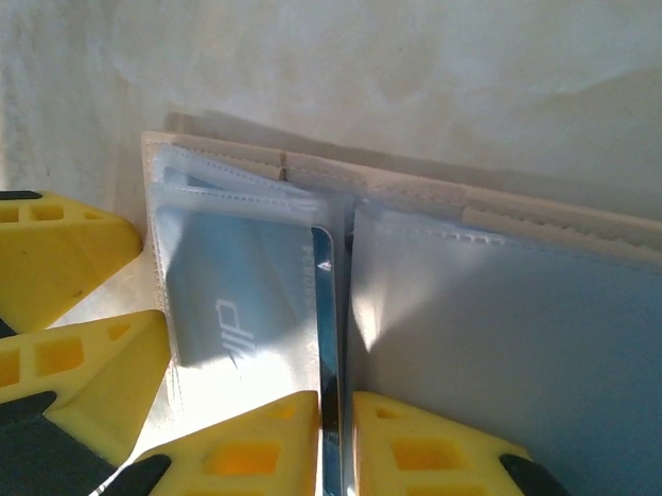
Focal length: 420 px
**Which is nearest the camera out of the spot at pixel (158,62) and the spot at pixel (549,131)? Return JSON.**
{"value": "spot at pixel (549,131)"}

**Please compute the straight-line distance between the spot at pixel (321,164) and the spot at pixel (72,392). Measure in cm. Return JSON.**
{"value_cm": 7.7}

**What's the as-the-crow-flies distance from the spot at pixel (68,436) to the spot at pixel (158,62), in cm? Return JSON.**
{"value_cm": 10.6}

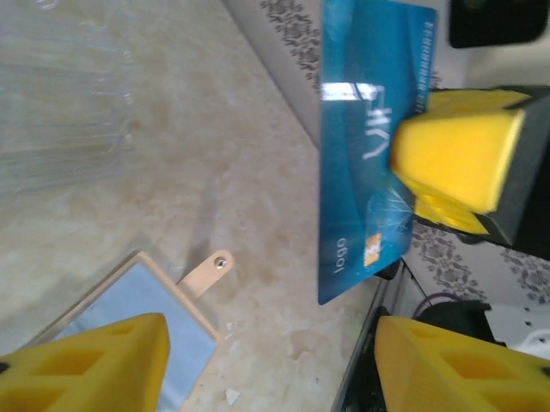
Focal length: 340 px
**Which is nearest the camera out of the spot at pixel (372,138) and the spot at pixel (77,324)? Return JSON.**
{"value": "spot at pixel (372,138)"}

**Please compute the straight-line distance between the spot at pixel (77,324) and the spot at pixel (20,73). Measure in cm. Return JSON.**
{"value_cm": 20.8}

**What's the as-the-crow-flies distance from the spot at pixel (504,369) to the spot at pixel (522,372), in cm? Return JSON.**
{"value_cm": 0.3}

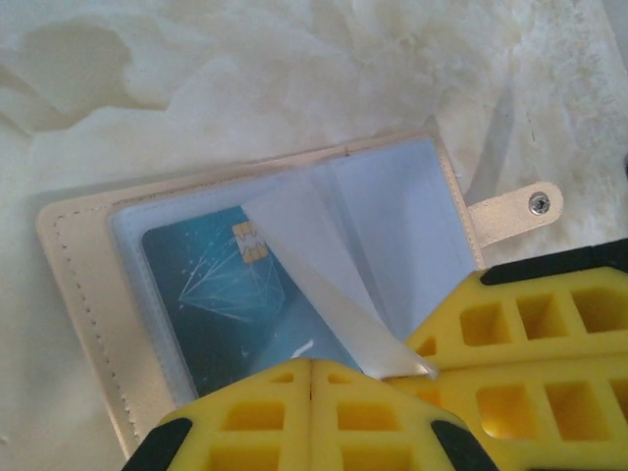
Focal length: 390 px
**Which is nearest the camera out of the spot at pixel (529,223) and the spot at pixel (228,424)? Return JSON.**
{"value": "spot at pixel (228,424)"}

**Please compute the straight-line distance between the spot at pixel (16,77) and the spot at pixel (382,211). Measure in cm. Return JSON.**
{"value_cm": 12.0}

**What's the as-the-crow-flies distance from the spot at pixel (529,223) to the spot at pixel (385,212), in cm? Return JSON.**
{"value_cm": 9.1}

